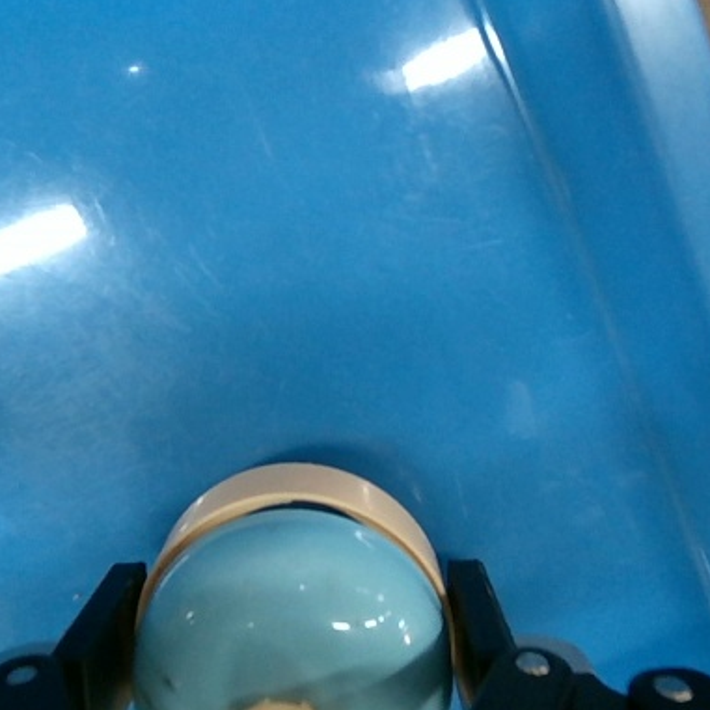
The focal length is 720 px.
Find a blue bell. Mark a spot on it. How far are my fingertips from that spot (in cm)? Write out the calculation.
Where the fingertips would meet: pixel (295, 589), depth ≈ 16.4 cm
Blue bell: pixel (295, 625), depth ≈ 11.6 cm
Ahead = object depth - fingertip depth = 11.6 - 16.4 = -4.8 cm
Right of the fingertips ≈ 0.3 cm
Down from the fingertips ≈ -1.2 cm
Straight-line distance = √(ahead² + right² + down²) = √((-4.8)² + 0.3² + (-1.2)²) = 5.0 cm
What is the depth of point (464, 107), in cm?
14.3
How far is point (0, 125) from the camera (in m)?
0.15
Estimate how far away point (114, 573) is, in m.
0.15
